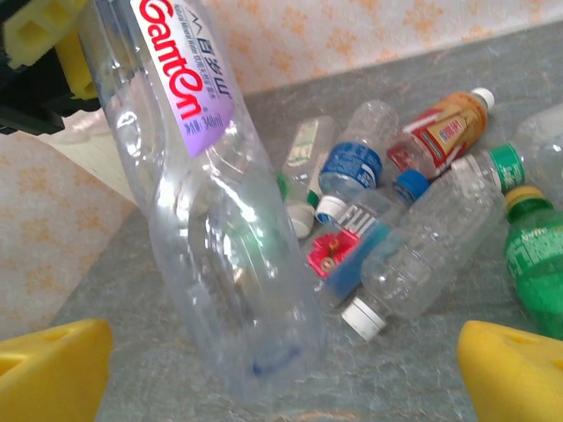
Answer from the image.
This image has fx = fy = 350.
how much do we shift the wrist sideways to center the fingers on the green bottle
right 16.8 centimeters
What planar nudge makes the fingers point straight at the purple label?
left 3.4 centimeters and up 6.5 centimeters
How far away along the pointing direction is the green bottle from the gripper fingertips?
around 12.8 centimeters
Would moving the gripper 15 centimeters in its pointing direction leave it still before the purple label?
nope
